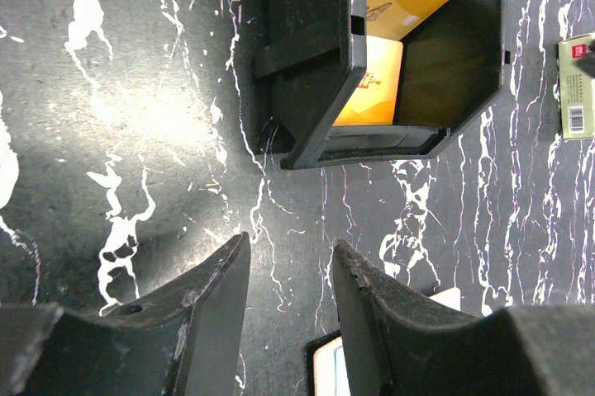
Q1. the orange-gold VIP card at x=369, y=107 less than 54 mm from the end effector fingertips
A1. No.

Q2. Am I to the right of the gold VIP card at x=394, y=16, meaning I should slide left?
A2. No.

Q3. Tool tip moves 190 mm along its heading. Still short of the gold VIP card at x=394, y=16 afterwards?
A3. No.

